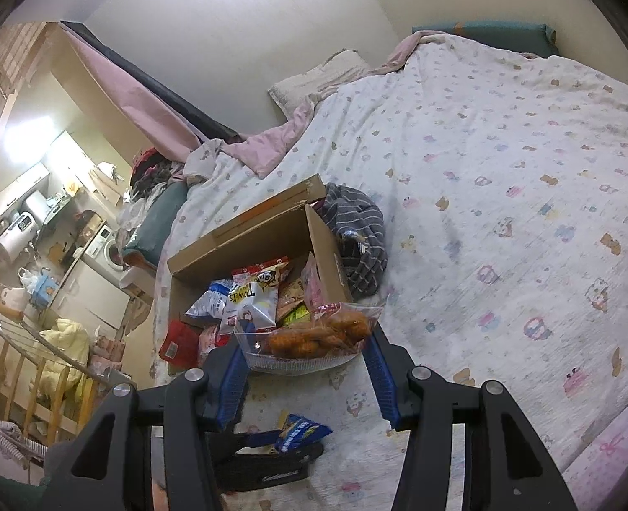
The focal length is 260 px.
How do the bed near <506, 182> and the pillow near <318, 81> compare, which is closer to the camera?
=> The bed
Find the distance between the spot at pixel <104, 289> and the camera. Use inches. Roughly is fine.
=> 82 in
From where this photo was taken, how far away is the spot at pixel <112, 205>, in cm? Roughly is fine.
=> 237 cm
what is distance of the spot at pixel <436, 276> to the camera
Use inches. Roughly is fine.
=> 11 in
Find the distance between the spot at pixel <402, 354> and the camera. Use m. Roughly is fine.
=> 0.09 m
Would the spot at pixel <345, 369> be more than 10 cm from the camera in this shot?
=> Yes
